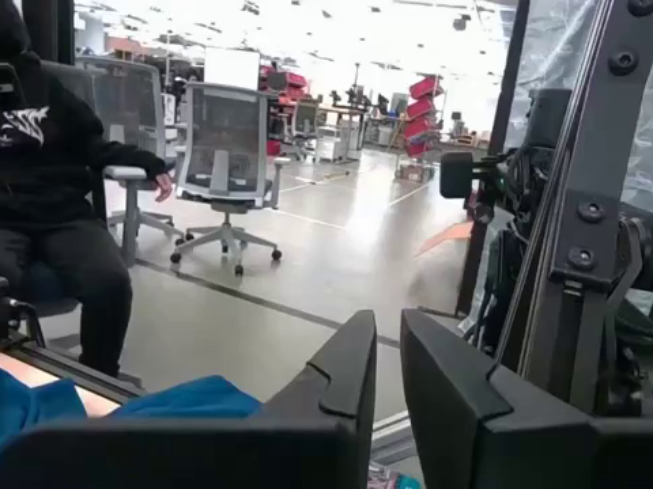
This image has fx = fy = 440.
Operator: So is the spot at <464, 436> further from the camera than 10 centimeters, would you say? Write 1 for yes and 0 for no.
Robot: 0
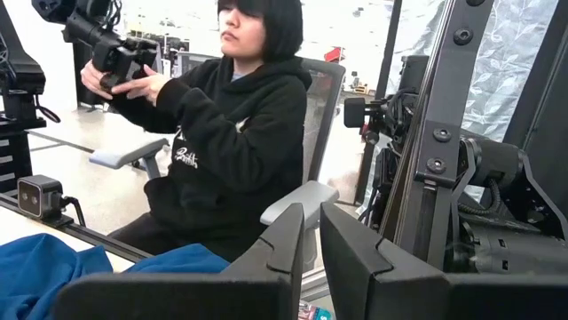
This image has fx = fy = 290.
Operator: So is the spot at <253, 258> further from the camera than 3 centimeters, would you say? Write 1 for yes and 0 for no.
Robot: 1
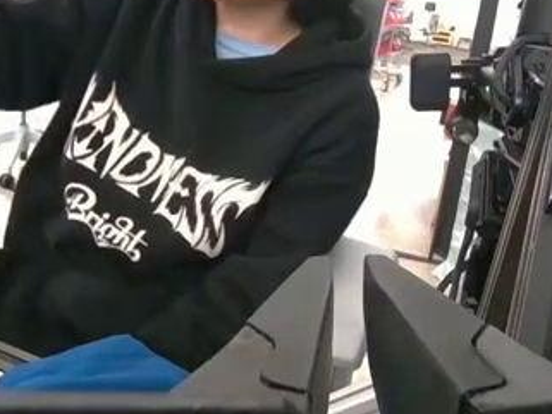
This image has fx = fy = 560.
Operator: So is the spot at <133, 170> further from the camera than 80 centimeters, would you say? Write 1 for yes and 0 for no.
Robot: 0
